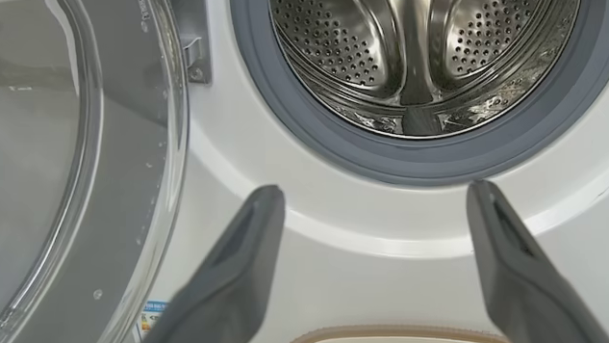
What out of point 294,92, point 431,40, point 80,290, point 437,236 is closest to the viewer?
point 80,290

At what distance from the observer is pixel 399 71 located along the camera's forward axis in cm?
70.5

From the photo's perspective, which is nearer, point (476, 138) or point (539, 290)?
point (539, 290)

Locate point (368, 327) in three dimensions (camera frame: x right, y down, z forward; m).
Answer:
(0.068, 0.162, 0.518)

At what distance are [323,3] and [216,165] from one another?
308mm

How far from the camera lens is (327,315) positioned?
0.523m

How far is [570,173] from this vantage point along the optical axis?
416mm

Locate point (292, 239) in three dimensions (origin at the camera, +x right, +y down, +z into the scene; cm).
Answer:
(-0.9, 6.2, 46.2)

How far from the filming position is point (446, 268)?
0.479 metres

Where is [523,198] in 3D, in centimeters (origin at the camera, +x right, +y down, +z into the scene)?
(21.0, 2.9, 44.1)

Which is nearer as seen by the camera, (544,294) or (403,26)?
(544,294)

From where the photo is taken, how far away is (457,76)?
2.217 feet

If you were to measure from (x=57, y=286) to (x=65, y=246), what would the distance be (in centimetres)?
2.2

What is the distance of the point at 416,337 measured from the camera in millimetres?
507

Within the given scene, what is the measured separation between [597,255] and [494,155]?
160 millimetres

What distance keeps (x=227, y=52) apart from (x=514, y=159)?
266 millimetres

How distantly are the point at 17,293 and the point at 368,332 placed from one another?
32.9 cm

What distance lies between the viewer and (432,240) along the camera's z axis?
0.477 metres

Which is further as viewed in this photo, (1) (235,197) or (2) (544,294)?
(1) (235,197)

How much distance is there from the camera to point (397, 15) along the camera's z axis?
65.8 cm

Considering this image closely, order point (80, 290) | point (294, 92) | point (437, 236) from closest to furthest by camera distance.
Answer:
point (80, 290), point (294, 92), point (437, 236)

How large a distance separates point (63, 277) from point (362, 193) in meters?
0.241

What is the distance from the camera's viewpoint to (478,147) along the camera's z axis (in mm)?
425
